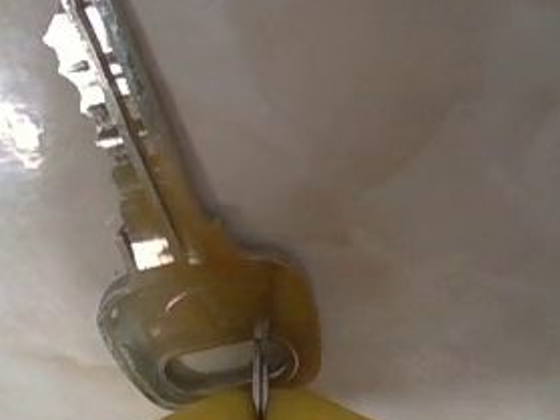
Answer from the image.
Q1. Quick one: depth of point (486, 344)? I need it in mm. Roughly is fine. Write numbers in words.
A1. Ninety-eight millimetres

Q2. 60 millimetres — is point (450, 396) closer than that to the camera? (Y/N)
A2. N

Q3. What distance is there between point (300, 388) and point (450, 396)? I need it in mm. Roughly is fine. Write numbers in words.
A3. Nineteen millimetres

Q4. Is it point (300, 388) or point (59, 1) that's closer to the camera?
A4. Point (59, 1)

Q5. From where this photo was taken, how far away is point (27, 189)? I need it in mm. Roughly is fine. Write numbers in words.
A5. Eighty-five millimetres

Q6. Estimate how far from the lens point (27, 210) is. I need it in mm. Roughly is fine. Write numbers in words.
A6. Eighty-six millimetres

